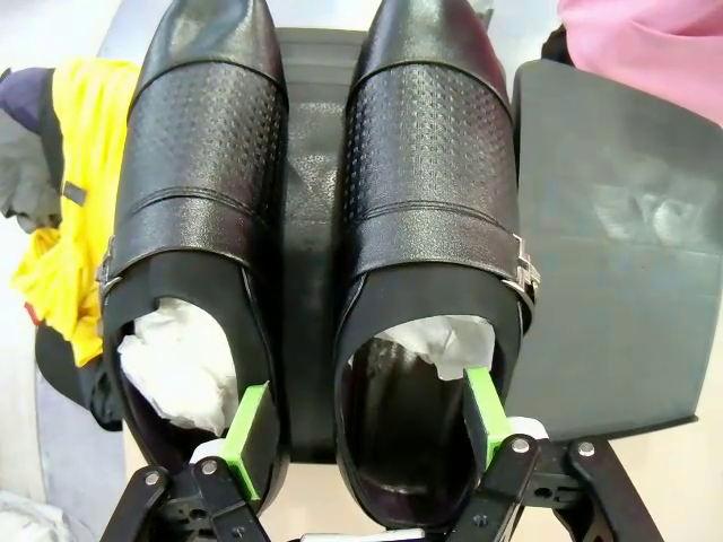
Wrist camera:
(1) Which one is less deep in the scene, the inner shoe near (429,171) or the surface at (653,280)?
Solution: The closer one is the inner shoe near (429,171).
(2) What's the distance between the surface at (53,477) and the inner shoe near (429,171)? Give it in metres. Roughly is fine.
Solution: About 1.64 m, straight-line.
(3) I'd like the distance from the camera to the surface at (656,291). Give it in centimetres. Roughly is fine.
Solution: It's 24 cm away.
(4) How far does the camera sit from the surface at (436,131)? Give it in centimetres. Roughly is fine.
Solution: It's roughly 15 cm from the lens.
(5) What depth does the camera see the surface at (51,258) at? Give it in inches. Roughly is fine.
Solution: Looks like 23 in.
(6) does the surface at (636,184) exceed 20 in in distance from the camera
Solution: No
